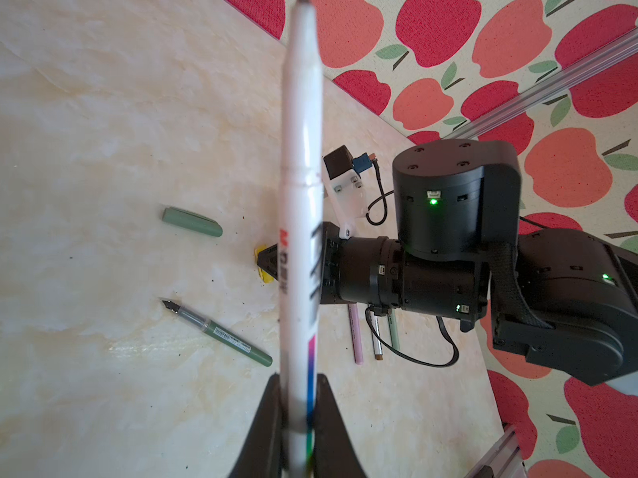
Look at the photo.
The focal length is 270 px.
How far from the camera would you say the surface at (304, 246) is?
The range from the camera to the surface at (304, 246) is 2.4 inches.
How far from the camera would you say the surface at (146, 425) is?
The range from the camera to the surface at (146, 425) is 7.7 inches.
How far from the camera would you say the surface at (585, 101) is?
The range from the camera to the surface at (585, 101) is 27.0 inches.
How far from the camera would you say the surface at (428, 359) is?
The range from the camera to the surface at (428, 359) is 20.2 inches.
